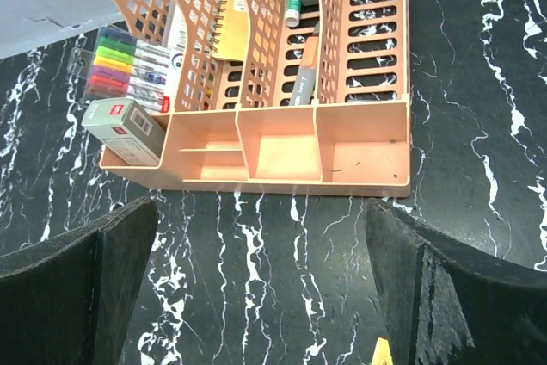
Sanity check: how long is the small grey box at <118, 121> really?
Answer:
0.089m
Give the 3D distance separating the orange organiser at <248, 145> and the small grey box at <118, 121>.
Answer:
0.131m
